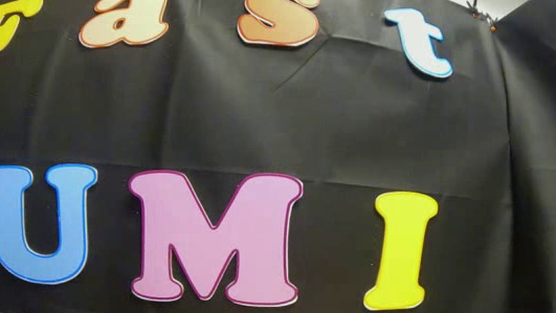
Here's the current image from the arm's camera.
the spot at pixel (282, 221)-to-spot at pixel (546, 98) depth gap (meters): 0.096
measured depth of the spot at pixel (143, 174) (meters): 0.635
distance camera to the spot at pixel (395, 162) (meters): 0.707
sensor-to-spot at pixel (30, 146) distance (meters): 0.613
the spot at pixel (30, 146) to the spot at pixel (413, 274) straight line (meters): 0.928
